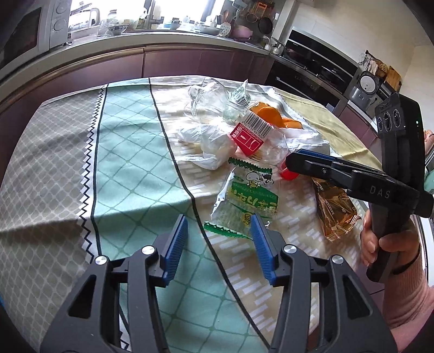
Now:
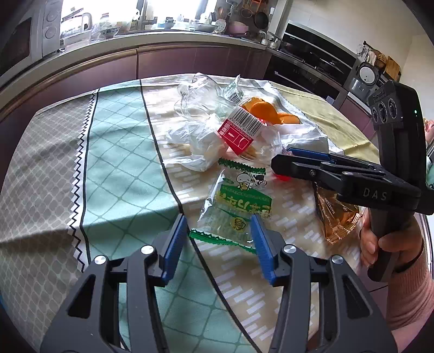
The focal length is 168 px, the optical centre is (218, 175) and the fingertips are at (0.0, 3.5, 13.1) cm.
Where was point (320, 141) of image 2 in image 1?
[322, 147]
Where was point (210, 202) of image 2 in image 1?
[222, 197]
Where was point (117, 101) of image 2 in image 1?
[126, 97]
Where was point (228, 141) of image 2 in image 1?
[239, 143]
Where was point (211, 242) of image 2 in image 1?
[224, 235]
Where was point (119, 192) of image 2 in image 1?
[131, 185]
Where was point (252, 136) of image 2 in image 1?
[262, 139]
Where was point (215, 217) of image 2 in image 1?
[226, 212]
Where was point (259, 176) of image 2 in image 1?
[267, 175]
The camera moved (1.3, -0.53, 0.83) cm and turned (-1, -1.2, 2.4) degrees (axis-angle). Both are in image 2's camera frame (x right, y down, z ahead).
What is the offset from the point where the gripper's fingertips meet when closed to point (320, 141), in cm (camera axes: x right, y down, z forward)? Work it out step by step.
Match in image 1: (322, 147)
Lens distortion: too large to triangulate
Depth by eye ≈ 18.6 cm
Right of the camera ≈ 13.2 cm
Down from the camera ≈ -4.5 cm
From the fingertips = (right, down, depth) − fingertips = (13.2, -4.5, 18.6) − (0.0, 3.5, 13.1) = (13.2, -8.0, 5.5) cm
If I closed now, would that point be between the fingertips? no
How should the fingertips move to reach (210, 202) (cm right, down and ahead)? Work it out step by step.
Match in image 1: (222, 197)
Lens distortion: small
Without the rotation = (222, 197) rotated by (1, 1.2, -2.4) degrees = (226, 194)
Disparity in x = 226 − 210 = 16 px
Pixels from centre = 226 − 218 = 8 px
Depth = (focal length × move right − pixels from centre × move ahead) / disparity = (168 × 1.3 − 8 × 0.83) / 16 = (218.4 − 6.64) / 16 = 211.76 / 16 = 13.2 cm
Right of the camera = (x − centre x) × depth / focal length = (210 − 218) × 13.2 / 168 = -0.6 cm
Down from the camera = (y − centre y) × depth / focal length = (202 − 175) × 13.2 / 168 = 2.1 cm
From the fingertips = (right, down, depth) − fingertips = (-0.6, 2.1, 13.2) − (0.0, 3.5, 13.1) = (-0.6, -1.4, 0.1) cm
If I closed now, would that point be between the fingertips? maybe
